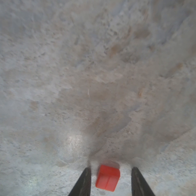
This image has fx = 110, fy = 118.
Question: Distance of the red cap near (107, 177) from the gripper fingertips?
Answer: 0.2 in

